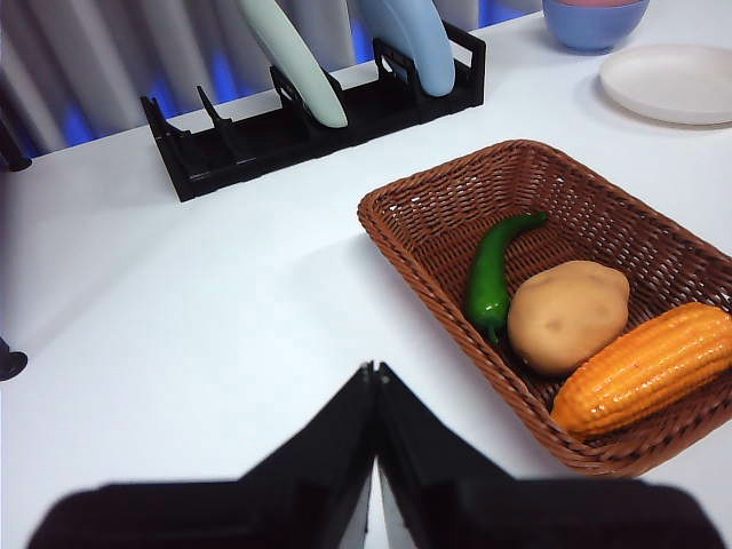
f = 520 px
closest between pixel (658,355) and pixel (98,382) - Pixel (658,355)
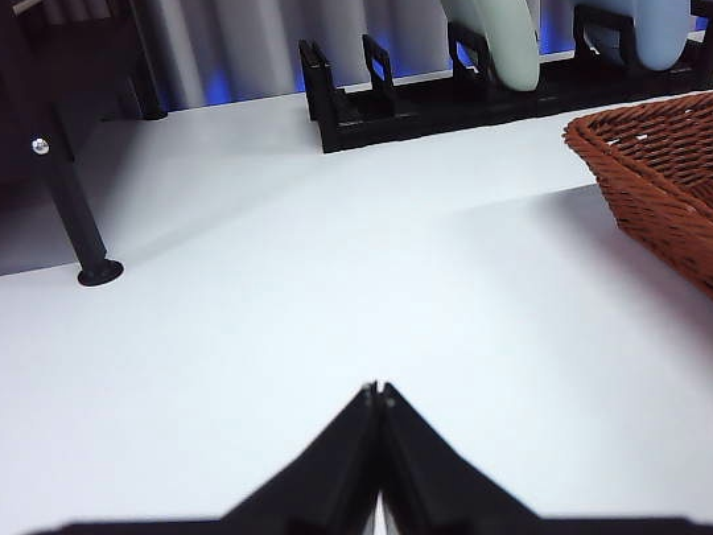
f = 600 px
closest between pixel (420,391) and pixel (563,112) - Pixel (420,391)
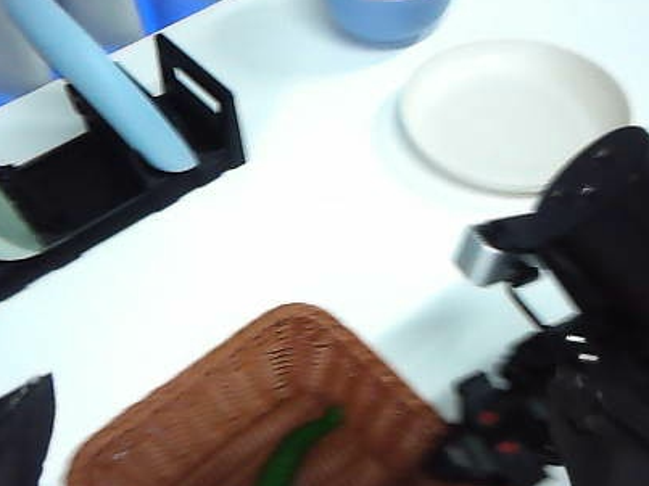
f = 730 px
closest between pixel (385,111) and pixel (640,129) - Pixel (640,129)
